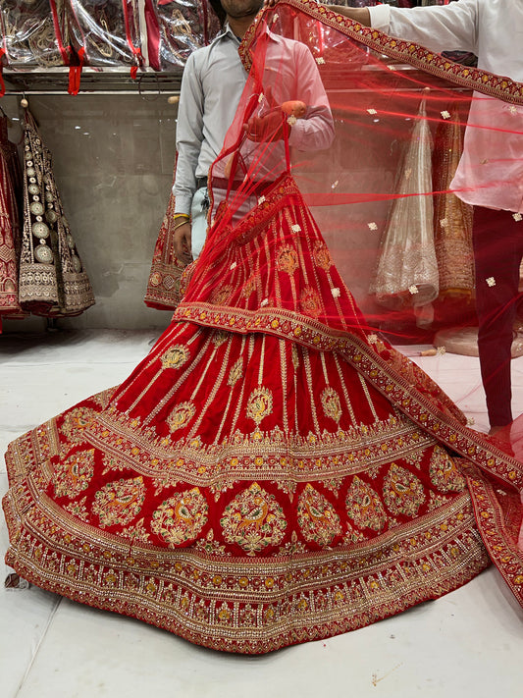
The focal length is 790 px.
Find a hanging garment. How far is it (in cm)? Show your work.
Location: (409, 229)
Edge pixels: (399, 307), (423, 99)
Apparent span = √((423 − 399)² + (307 − 99)²) = 209 px
True span ≈ 100.0 cm
Depth = focal length × true span / apparent span = 790 × 100.0 / 209 = 378.0 cm
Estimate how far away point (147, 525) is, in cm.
334.2
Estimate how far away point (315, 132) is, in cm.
379.7
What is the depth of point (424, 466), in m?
3.747
